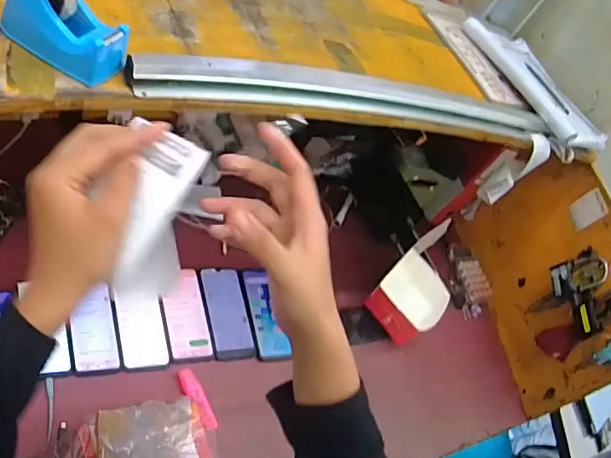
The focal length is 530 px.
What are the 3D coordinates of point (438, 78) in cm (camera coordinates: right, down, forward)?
(22.7, -24.0, 81.0)

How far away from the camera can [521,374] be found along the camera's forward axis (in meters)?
1.140

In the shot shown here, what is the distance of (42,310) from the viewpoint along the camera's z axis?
0.978 feet

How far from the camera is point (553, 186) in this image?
1082 millimetres

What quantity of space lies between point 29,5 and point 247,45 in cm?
26.2

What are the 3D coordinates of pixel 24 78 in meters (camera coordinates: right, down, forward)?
(-0.258, -0.155, 0.440)

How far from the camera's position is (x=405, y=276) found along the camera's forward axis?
1.052 meters

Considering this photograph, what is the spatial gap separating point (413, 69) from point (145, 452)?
0.653 metres

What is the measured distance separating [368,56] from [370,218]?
432 millimetres

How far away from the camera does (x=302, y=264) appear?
37.9 cm

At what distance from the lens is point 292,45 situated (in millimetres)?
653

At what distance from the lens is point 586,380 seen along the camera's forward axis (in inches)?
40.02

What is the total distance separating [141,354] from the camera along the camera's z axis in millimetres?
773

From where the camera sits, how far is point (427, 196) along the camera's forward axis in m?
1.188

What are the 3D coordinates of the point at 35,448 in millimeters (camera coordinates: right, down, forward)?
(-364, 310, 615)
